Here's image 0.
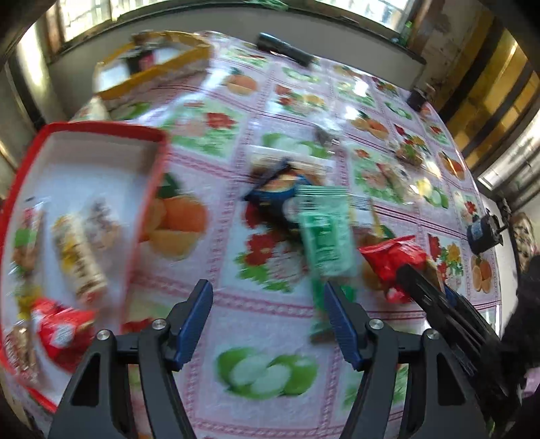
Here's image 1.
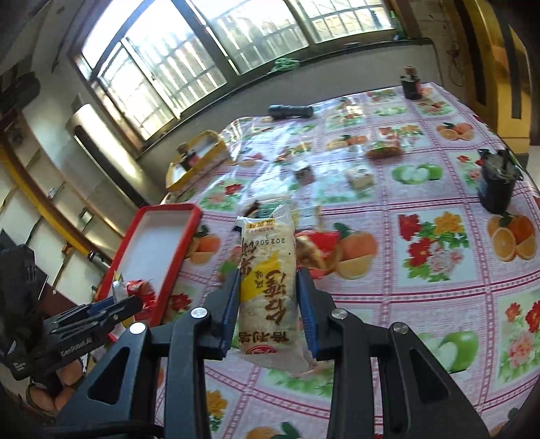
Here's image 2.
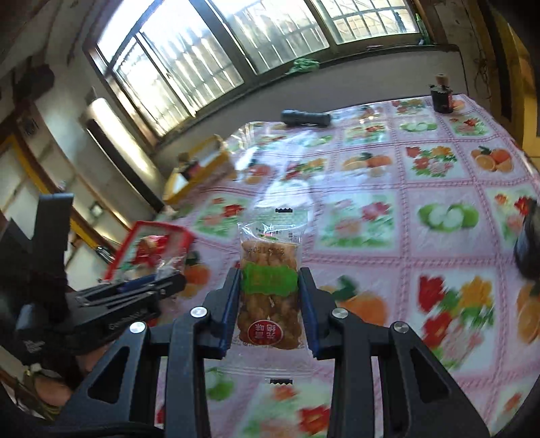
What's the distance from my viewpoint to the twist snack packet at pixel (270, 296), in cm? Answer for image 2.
Approximately 10.6 cm.
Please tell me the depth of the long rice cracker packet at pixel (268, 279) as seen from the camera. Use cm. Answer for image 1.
Approximately 10.8 cm.
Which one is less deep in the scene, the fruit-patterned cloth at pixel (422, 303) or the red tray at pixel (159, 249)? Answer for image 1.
The fruit-patterned cloth.
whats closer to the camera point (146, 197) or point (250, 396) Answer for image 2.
Point (250, 396).
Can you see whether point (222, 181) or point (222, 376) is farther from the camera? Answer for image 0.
Point (222, 181).
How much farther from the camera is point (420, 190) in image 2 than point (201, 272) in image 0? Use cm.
5.4 cm.
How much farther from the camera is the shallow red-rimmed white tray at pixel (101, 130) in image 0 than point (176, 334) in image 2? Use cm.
8.3 cm.
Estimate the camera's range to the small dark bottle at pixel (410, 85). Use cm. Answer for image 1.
Approximately 34.8 cm.
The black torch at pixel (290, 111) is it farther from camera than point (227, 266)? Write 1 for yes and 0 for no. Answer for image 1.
1
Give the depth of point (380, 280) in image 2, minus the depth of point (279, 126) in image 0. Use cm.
-7.4 cm.
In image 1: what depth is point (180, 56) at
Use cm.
Approximately 119.7 cm.
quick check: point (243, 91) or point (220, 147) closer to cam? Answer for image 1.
Point (220, 147).
